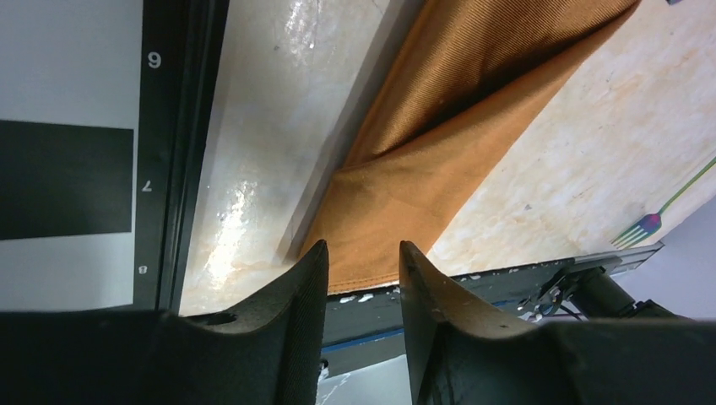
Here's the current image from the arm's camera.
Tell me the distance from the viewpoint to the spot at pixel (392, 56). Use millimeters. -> 129 mm
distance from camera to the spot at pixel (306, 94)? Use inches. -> 4.9 in
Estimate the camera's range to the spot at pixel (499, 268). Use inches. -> 13.7 in
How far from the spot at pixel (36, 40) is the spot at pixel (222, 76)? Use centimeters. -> 4.5 cm
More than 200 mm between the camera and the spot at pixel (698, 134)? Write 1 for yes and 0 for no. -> 1
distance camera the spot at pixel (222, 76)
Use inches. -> 4.2 in
